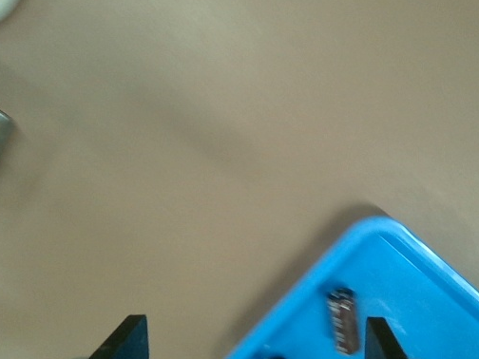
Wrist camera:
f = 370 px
distance from fingertips to the dark brown electrolytic capacitor at (340, 299) ... 8.6 inches
the blue tray at (444, 323) left-right relation to gripper ... right
measured depth of the blue tray at (444, 323) ... 15.0 inches
